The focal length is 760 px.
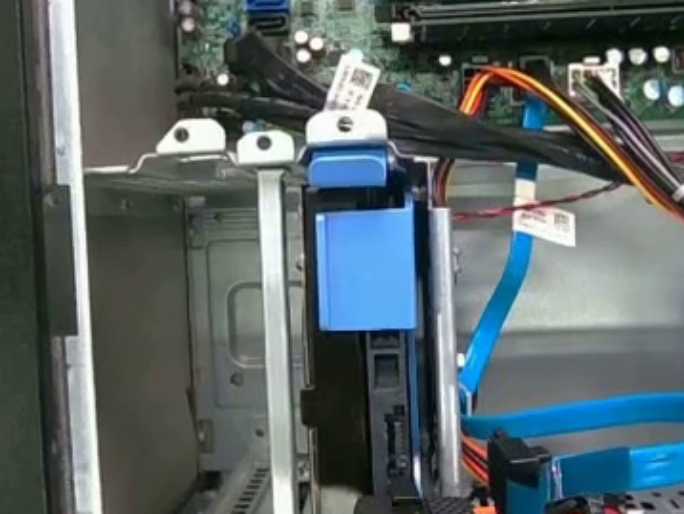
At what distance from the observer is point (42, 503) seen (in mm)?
158

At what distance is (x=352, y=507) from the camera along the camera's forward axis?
0.17 meters

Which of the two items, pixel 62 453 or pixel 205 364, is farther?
pixel 205 364

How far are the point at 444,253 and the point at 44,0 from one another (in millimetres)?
102

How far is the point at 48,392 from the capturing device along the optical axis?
0.521ft

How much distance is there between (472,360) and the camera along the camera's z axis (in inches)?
9.85

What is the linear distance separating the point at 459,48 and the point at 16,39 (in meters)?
0.18

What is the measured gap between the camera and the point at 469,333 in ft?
1.06

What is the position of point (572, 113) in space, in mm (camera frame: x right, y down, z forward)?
(77, -48, 249)

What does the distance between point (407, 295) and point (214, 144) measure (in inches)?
2.10

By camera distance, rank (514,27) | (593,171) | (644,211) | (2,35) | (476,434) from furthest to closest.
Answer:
(644,211), (514,27), (593,171), (476,434), (2,35)

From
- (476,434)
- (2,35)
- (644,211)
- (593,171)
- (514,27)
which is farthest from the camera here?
(644,211)

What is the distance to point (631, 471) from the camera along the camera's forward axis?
16.6 cm

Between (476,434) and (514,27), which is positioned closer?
(476,434)

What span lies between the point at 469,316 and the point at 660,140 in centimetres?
10.5

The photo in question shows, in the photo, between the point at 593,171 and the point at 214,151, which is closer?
the point at 214,151

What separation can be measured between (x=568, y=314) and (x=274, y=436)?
185mm

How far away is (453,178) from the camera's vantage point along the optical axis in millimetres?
315

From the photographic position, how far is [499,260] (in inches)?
12.62

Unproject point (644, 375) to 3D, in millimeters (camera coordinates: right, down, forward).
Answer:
(128, 50, 318)

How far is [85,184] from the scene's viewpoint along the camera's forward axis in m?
0.16

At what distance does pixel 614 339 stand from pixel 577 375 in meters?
0.02

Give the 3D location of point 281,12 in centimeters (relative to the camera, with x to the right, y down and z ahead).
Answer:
(-2.4, -9.7, 30.0)
